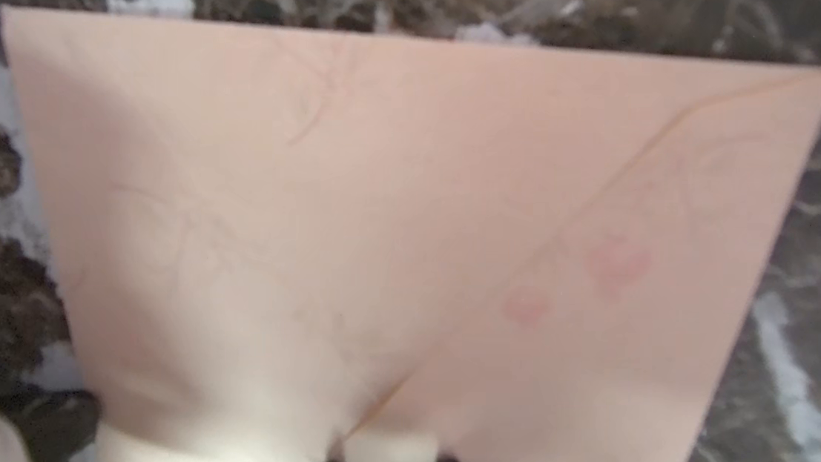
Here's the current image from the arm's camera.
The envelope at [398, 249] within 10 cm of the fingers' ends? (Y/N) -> Y.
